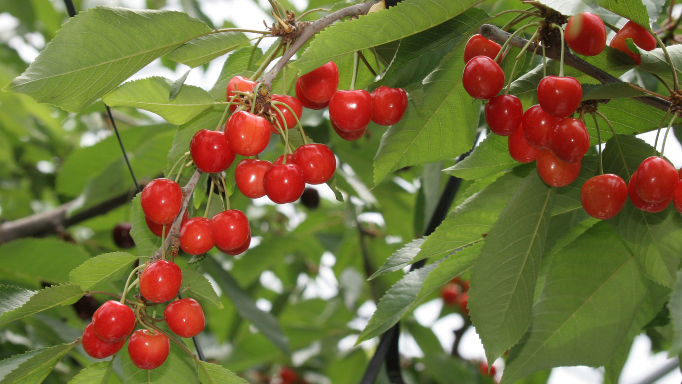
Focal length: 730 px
What is the true length of the cherry near x=556, y=169, not its size in pixels? around 2.2 centimetres
Width of the red cherry near x=656, y=179 please. around 2.1 centimetres
